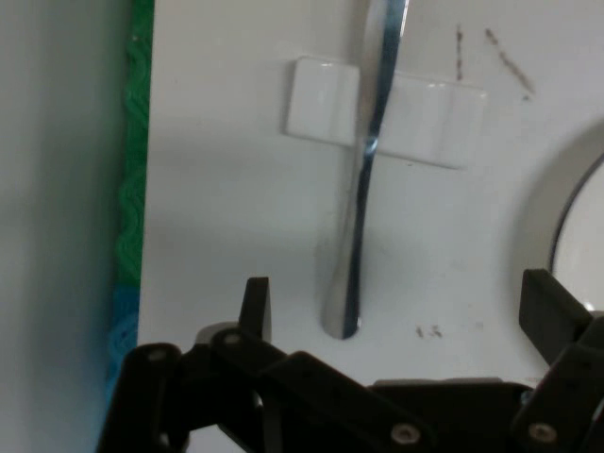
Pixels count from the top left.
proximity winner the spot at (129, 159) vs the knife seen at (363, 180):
The knife seen at (363, 180).
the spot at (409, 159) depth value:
315 mm.
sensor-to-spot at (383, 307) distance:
333 mm.
